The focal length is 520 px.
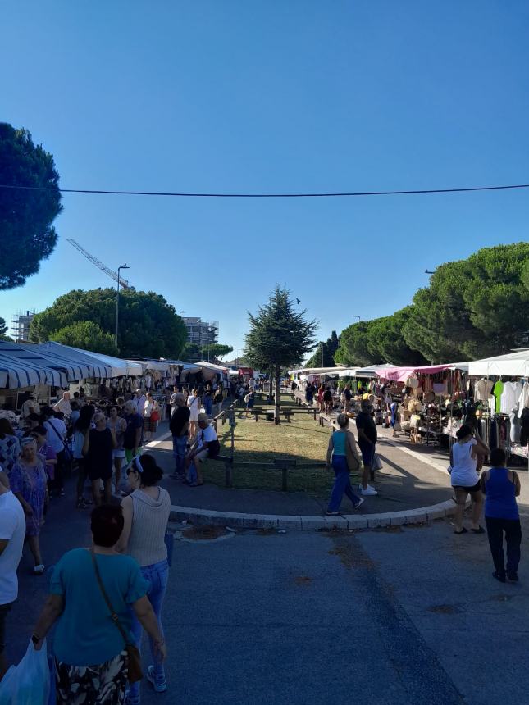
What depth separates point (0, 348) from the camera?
1212cm

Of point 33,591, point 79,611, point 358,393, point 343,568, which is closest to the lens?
point 79,611

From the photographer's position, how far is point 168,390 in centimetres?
2922

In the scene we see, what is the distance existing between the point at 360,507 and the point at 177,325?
172 ft

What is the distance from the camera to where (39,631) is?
2.53 metres

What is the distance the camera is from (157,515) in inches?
137

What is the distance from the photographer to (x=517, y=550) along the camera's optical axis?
5.56m

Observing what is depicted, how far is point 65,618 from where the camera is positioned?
253cm

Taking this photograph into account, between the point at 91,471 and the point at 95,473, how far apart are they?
0.22 ft

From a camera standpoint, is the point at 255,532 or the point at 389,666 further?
the point at 255,532

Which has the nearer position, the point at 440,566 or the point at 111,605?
the point at 111,605

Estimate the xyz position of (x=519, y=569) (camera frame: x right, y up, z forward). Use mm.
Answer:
(2975, -2530, 6031)

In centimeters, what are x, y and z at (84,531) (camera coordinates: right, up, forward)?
(-246, -246, 709)

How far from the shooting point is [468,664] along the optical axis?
3.91m

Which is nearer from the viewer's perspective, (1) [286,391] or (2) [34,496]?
(2) [34,496]

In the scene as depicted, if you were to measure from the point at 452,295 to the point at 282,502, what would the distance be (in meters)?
25.2

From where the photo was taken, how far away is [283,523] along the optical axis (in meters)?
7.63

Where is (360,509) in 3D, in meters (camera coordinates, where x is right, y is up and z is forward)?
(1.56, -2.55, 8.40)

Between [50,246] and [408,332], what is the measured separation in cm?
2490

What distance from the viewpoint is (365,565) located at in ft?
20.2

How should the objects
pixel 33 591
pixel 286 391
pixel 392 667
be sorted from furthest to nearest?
pixel 286 391, pixel 33 591, pixel 392 667

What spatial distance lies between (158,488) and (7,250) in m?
27.0

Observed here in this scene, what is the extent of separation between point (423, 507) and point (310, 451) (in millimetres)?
6109
